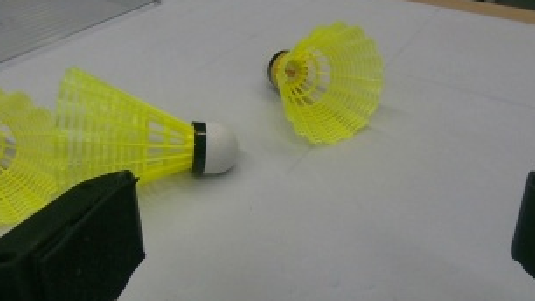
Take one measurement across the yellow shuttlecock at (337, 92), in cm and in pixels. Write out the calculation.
True size: about 6.1 cm
Edges: (310, 35), (356, 131)
Size in the image = sqrt((356 - 310)^2 + (131 - 35)^2) = 106 px
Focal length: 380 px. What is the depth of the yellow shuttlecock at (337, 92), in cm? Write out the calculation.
Depth = focal length * true size / size in the image = 380 * 6.1 / 106 = 21.9 cm
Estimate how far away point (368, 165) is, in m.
0.208
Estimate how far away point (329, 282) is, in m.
0.156
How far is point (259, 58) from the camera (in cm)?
29.7
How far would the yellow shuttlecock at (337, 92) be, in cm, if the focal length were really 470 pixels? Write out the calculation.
Depth = focal length * true size / size in the image = 470 * 6.1 / 106 = 27.0 cm
